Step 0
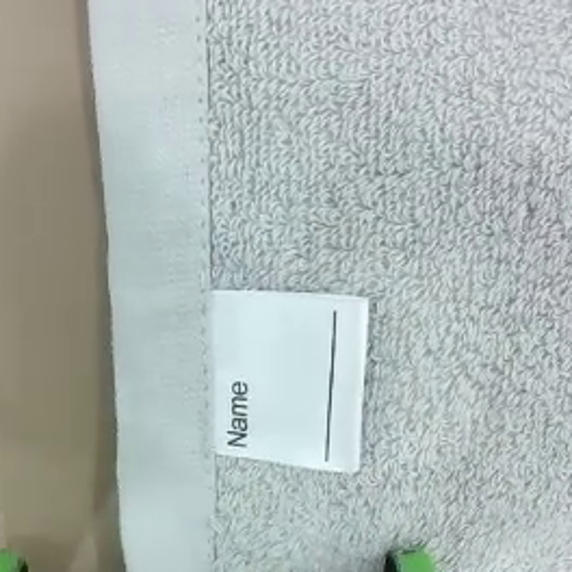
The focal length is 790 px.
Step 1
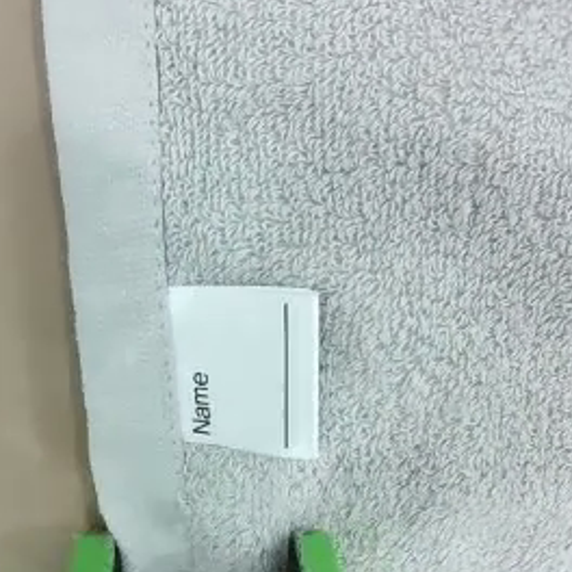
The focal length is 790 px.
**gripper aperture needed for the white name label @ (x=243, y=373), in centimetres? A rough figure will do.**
Approx. 3 centimeters

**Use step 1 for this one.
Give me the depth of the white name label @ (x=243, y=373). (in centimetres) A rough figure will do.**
Approx. 14 centimeters

